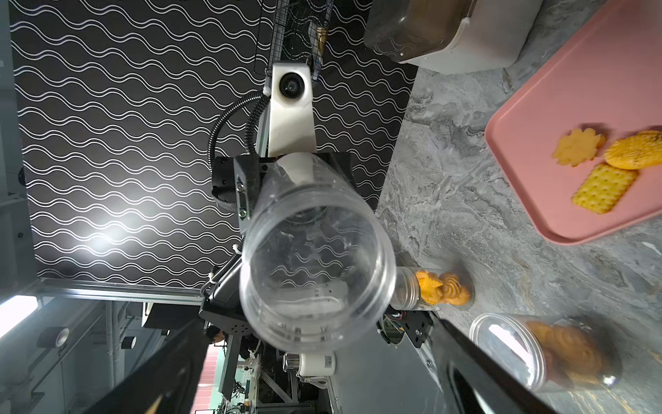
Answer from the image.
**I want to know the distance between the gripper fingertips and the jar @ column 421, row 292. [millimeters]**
360 mm.

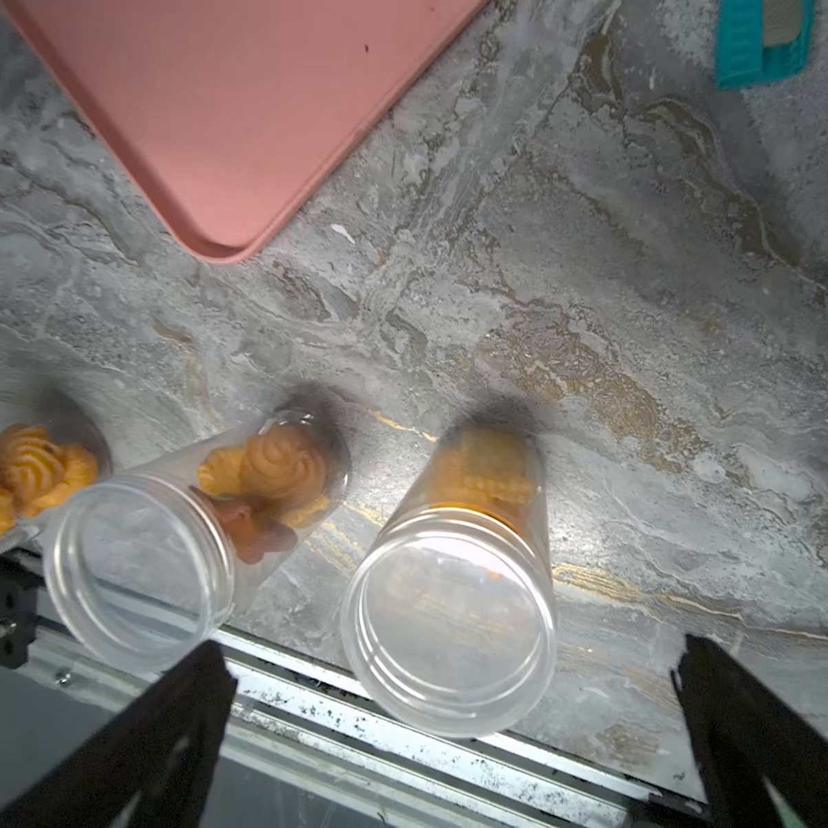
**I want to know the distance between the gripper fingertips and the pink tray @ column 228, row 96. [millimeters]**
272 mm.

